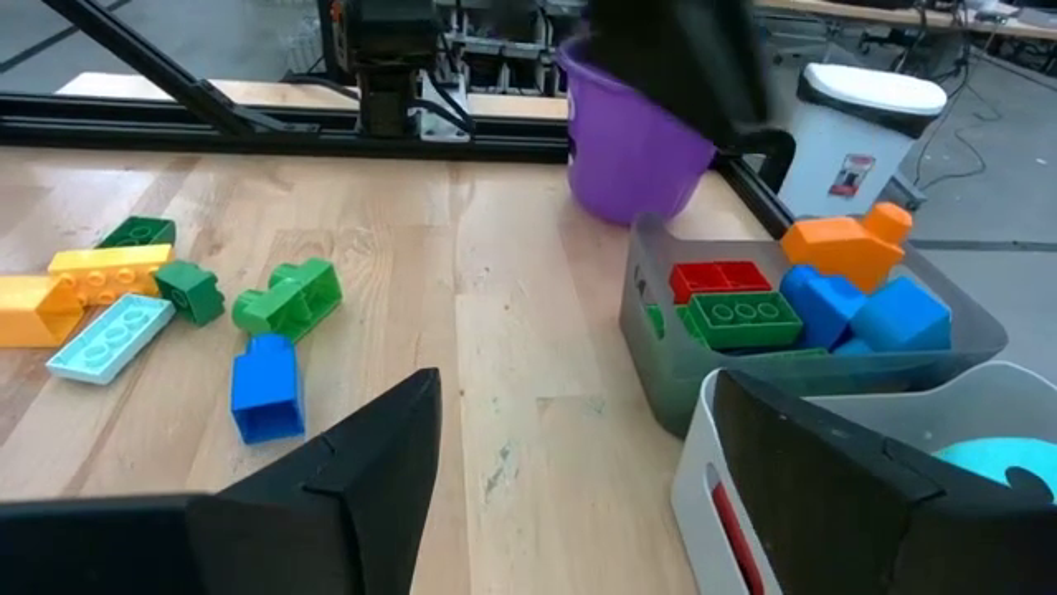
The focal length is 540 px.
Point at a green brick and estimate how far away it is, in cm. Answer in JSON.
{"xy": [744, 321], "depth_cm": 33.1}
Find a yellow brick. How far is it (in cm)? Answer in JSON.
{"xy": [104, 273], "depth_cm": 33.0}
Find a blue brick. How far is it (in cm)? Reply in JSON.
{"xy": [266, 377], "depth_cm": 28.1}
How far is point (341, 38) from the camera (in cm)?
46.5
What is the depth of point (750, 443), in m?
0.091
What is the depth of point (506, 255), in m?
0.437
